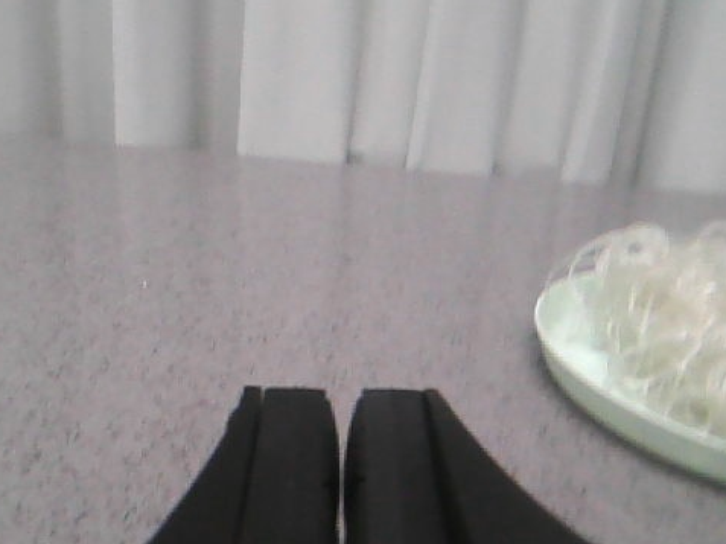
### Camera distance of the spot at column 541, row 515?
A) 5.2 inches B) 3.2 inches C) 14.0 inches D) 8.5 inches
B

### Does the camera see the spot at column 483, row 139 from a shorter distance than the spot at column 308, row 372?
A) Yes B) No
B

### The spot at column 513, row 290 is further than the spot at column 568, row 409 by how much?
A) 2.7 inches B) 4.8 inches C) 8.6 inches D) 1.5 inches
B

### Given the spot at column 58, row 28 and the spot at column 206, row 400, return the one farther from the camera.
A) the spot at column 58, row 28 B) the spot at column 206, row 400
A

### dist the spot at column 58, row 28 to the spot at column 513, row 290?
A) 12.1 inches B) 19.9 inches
B

